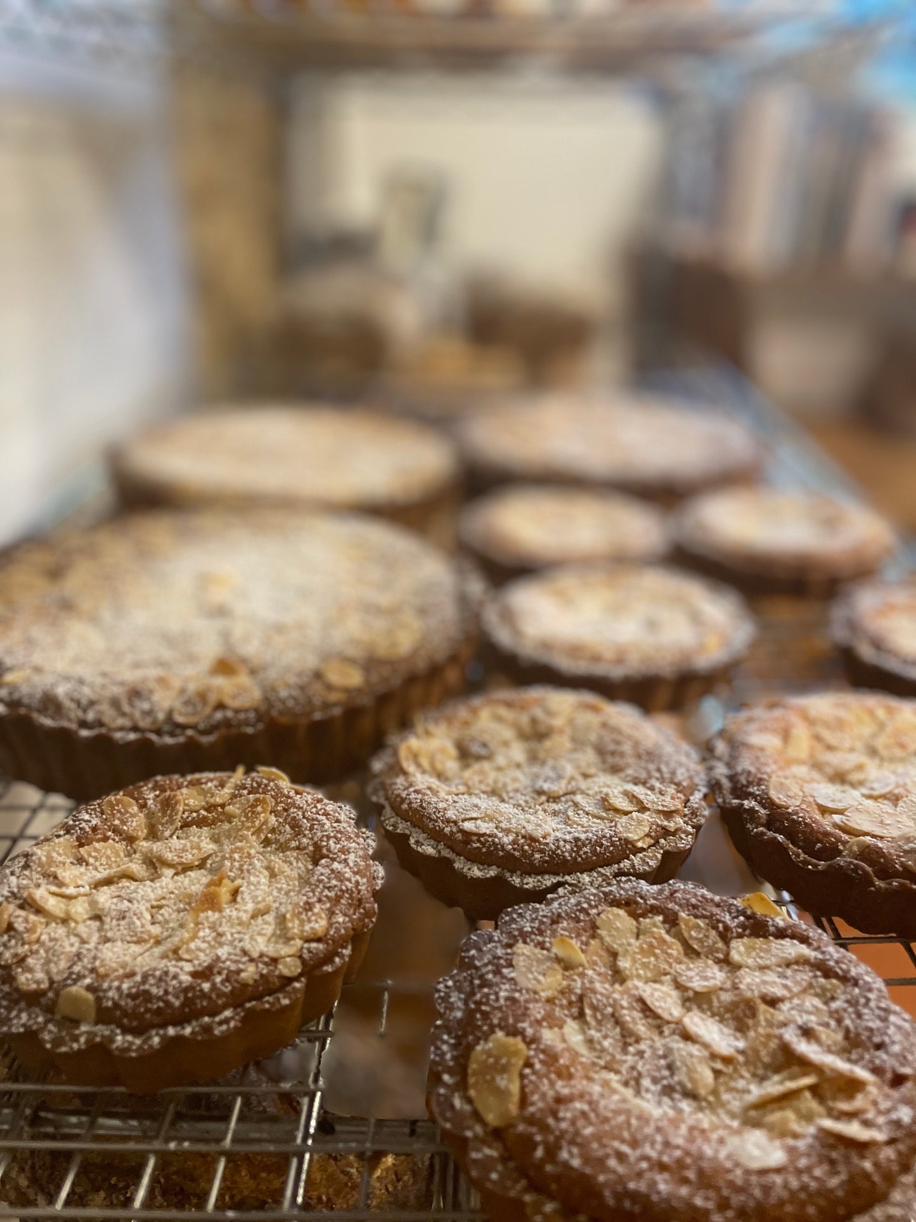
Seen from the camera, the flaked almond at (825, 1057) lies at a depth of 10.6 inches.
